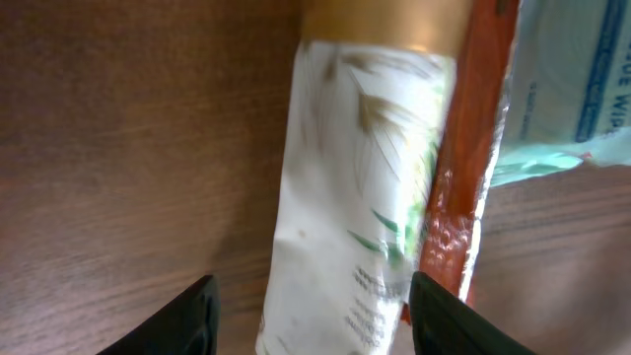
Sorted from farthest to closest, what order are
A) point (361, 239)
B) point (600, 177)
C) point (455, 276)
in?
1. point (600, 177)
2. point (455, 276)
3. point (361, 239)

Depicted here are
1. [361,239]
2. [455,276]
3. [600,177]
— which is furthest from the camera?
[600,177]

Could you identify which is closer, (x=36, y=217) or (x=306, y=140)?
(x=306, y=140)

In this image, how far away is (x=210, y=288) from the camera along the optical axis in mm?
88

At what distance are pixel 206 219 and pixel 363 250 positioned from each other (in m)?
0.076

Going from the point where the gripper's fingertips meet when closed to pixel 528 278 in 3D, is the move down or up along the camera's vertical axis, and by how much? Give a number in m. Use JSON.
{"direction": "down", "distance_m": 0.025}

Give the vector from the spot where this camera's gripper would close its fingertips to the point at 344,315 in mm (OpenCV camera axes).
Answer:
(10, 12, 13)

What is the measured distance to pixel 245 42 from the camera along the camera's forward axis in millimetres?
123

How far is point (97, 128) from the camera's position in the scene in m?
0.122

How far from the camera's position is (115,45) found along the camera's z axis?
0.115 metres

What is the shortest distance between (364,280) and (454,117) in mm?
65

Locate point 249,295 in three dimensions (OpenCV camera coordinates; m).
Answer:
(-0.033, 0.057, 0.158)

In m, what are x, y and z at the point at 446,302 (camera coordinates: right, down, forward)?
(0.030, 0.028, 0.074)

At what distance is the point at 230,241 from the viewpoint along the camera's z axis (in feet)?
0.482

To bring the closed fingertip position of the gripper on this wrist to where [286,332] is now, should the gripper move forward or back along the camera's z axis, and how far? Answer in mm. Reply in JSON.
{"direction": "forward", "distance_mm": 28}

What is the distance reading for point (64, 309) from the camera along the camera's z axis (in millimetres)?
142

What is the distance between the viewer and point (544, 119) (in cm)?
11.7

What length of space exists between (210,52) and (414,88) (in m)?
0.079

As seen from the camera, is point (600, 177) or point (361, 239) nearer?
point (361, 239)

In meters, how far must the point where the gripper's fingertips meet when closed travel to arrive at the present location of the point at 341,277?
0.014

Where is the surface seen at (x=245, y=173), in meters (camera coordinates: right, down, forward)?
(-0.031, -0.003, 0.138)

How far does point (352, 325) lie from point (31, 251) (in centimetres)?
13.5

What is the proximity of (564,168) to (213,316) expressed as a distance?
14.9 cm

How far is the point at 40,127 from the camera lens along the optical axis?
4.68 inches

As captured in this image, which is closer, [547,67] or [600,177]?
[547,67]

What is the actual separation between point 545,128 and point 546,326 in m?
0.159

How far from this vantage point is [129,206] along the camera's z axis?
134 mm
